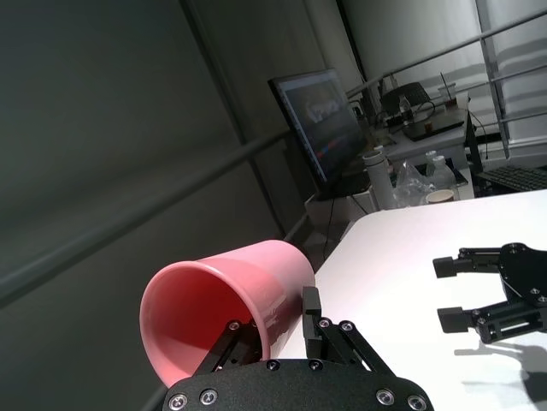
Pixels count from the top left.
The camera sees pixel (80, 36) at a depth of 0.87 metres.
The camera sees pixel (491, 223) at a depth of 0.56 metres.
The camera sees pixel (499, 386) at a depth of 0.31 metres.
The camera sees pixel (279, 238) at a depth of 1.46 metres.
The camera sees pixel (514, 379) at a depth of 0.31 metres.
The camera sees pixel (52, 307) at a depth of 0.70 metres.
